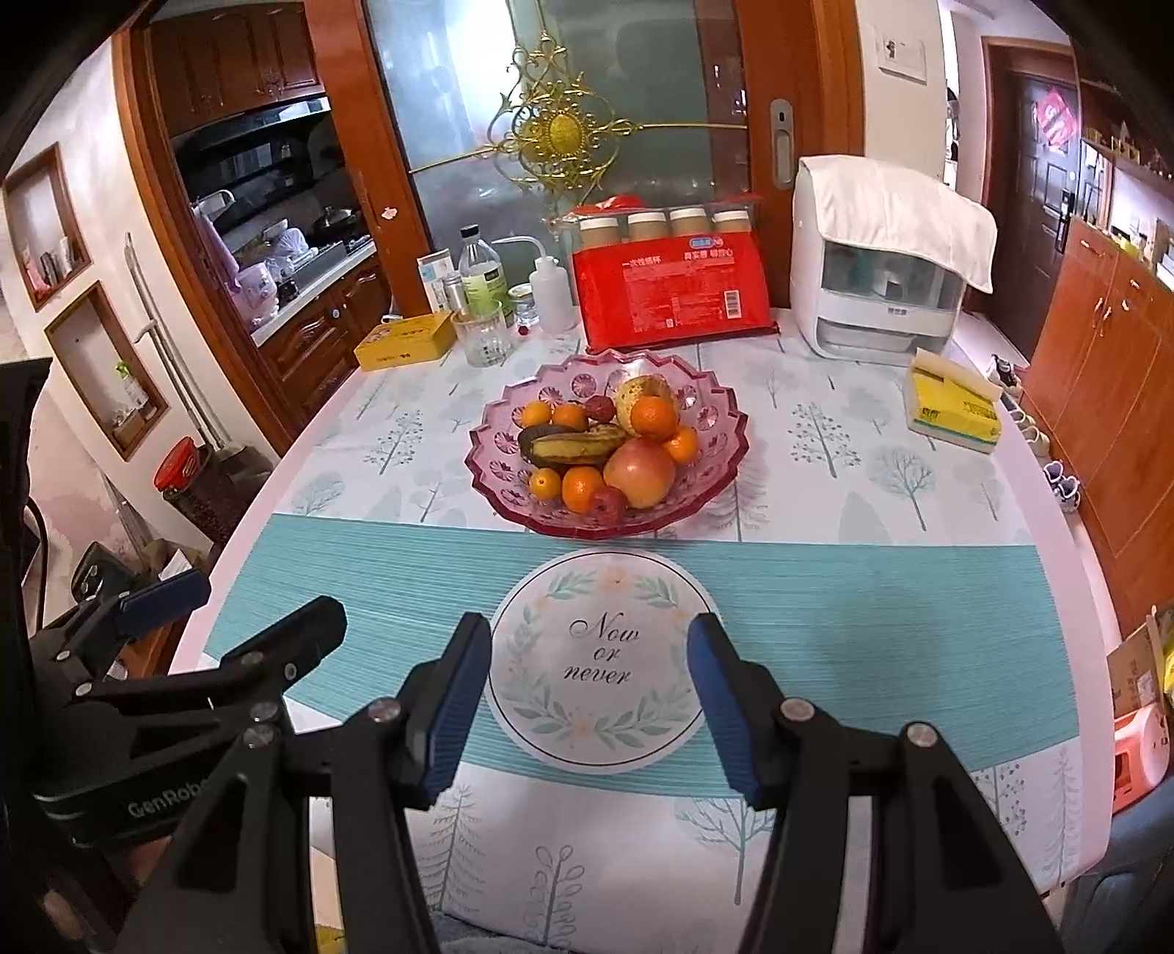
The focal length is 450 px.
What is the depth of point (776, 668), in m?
0.322
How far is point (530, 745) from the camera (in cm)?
31.3
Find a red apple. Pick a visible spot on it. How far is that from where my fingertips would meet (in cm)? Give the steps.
Where the fingertips would meet: pixel (592, 628), depth ≈ 12.9 cm
Red apple: pixel (642, 468), depth ≈ 40.3 cm
Forward = object depth - fingertip depth = 40.3 - 12.9 = 27.4 cm
Right of the fingertips ≈ 4.7 cm
Down from the fingertips ≈ -6.9 cm
Total distance = √(forward² + right² + down²) = √(27.4² + 4.7² + (-6.9)²) = 28.6 cm
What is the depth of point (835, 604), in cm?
34.7
